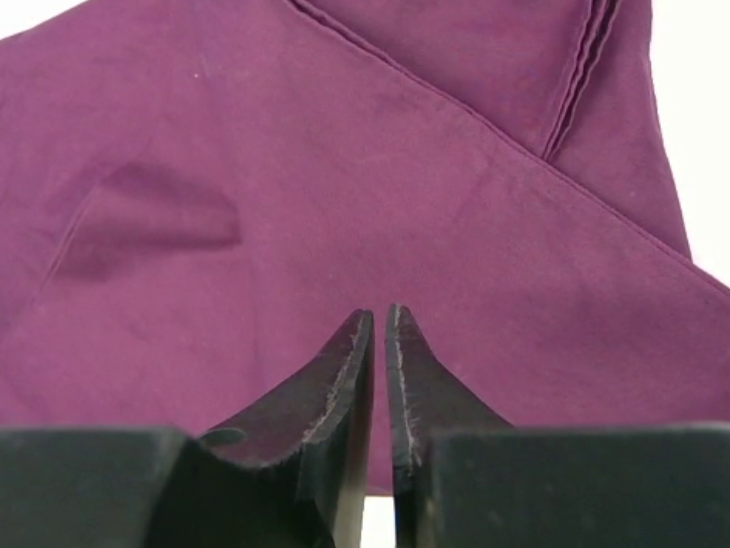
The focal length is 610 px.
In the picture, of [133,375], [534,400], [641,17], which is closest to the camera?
[641,17]

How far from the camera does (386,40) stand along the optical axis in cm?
26.9

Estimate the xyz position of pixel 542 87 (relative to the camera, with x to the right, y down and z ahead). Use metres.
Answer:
(0.076, -0.080, 0.254)

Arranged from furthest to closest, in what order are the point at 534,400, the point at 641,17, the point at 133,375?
the point at 133,375, the point at 534,400, the point at 641,17

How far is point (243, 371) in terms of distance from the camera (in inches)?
12.69

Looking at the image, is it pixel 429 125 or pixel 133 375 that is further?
pixel 133 375

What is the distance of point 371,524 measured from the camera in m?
0.052

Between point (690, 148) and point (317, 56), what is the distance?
6.58 inches

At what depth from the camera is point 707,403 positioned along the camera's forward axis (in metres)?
0.242

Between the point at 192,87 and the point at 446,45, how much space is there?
0.432ft

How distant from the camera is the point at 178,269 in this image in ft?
1.075

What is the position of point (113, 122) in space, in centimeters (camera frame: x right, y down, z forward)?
(-13.5, -8.1, 33.0)

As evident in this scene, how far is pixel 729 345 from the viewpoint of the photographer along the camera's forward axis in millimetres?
236

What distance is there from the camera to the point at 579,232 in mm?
250

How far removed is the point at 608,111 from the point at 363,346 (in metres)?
0.185

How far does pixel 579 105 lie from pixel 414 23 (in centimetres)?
8.1

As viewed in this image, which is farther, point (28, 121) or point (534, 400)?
point (28, 121)

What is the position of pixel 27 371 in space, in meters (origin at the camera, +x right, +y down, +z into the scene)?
(-0.197, 0.056, 0.368)

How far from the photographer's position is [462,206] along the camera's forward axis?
0.263m

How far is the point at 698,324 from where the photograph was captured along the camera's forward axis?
0.240 m

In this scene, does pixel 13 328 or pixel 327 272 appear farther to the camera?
pixel 13 328

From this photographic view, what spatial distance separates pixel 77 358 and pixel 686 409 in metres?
0.315

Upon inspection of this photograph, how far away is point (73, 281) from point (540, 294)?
0.833ft
